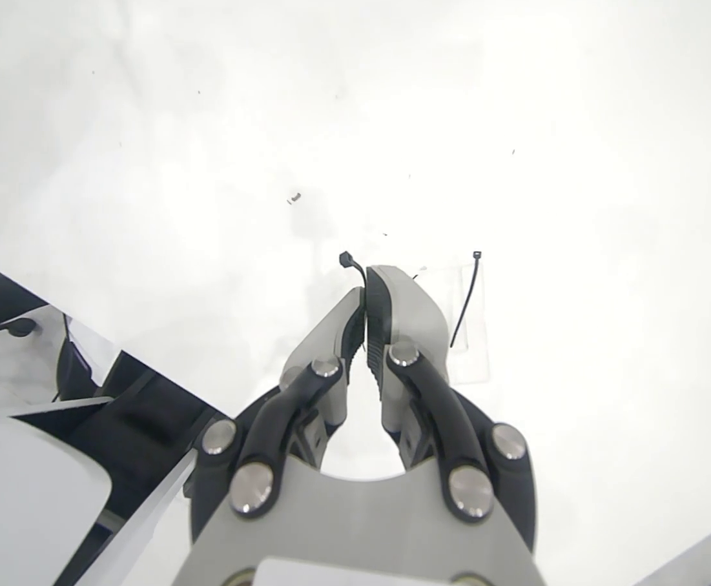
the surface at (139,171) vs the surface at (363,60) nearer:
The surface at (363,60)
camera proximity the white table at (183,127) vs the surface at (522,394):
The white table at (183,127)
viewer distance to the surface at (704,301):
228 mm
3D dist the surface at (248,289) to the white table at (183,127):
132 mm
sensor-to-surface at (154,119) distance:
218 mm
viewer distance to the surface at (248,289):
250 mm
